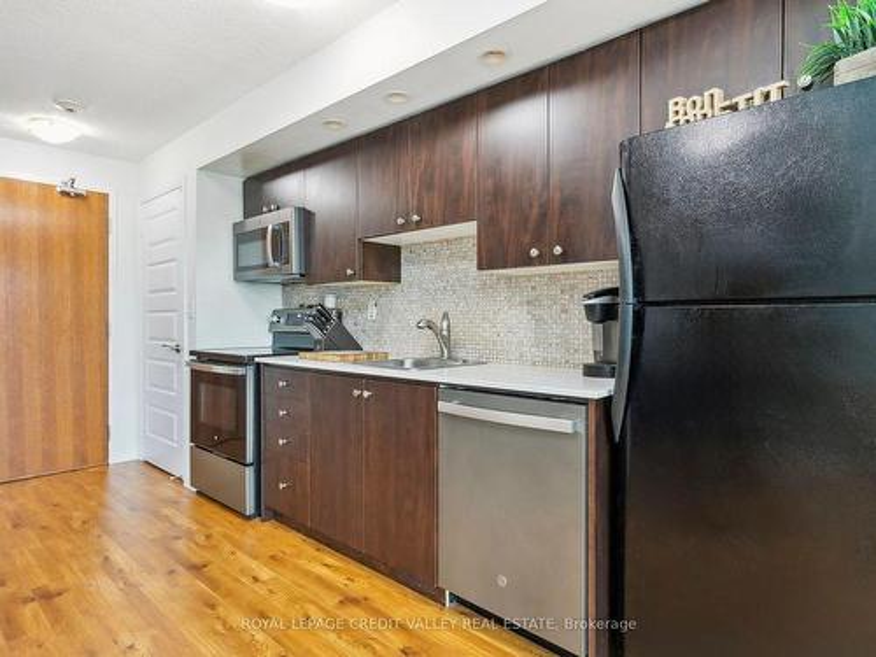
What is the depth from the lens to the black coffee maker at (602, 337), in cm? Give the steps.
Edge pixels: (600, 288), (600, 377)
Real size parallel to the image plane ≈ 30.9 cm
Apparent size = 377 - 288 = 89 px
Focal length ≈ 540 px
Distance = focal length * real size / apparent size = 540 * 30.9 / 89 = 187.5 cm
